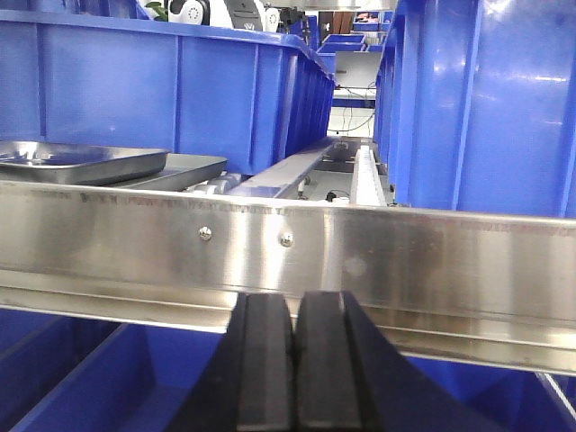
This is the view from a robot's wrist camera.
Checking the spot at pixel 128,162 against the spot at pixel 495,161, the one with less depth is the spot at pixel 495,161.
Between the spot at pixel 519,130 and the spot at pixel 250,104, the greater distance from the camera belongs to the spot at pixel 250,104.
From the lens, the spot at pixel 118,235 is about 30 centimetres away.
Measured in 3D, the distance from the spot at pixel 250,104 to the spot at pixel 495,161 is 33 centimetres.
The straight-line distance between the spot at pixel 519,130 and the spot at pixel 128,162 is 30 centimetres.
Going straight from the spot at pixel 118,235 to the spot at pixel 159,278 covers 4 centimetres.
